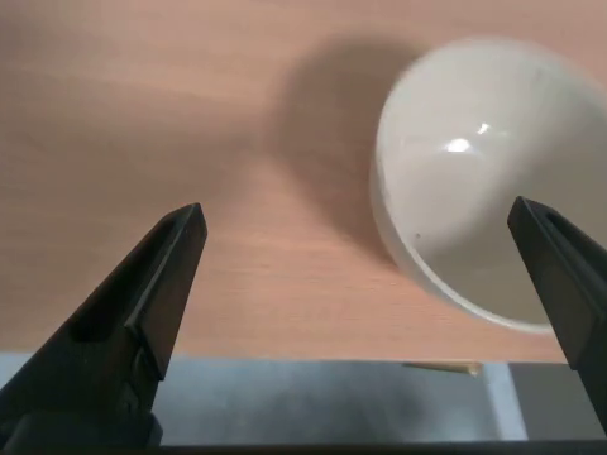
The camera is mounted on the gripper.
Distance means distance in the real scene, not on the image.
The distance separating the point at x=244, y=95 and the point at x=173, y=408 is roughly 0.820 m.
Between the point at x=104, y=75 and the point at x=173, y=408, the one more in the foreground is the point at x=104, y=75.
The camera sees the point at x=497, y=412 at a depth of 0.967 m.
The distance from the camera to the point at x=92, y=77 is 0.196 m.
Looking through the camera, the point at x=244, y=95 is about 0.216 m away.
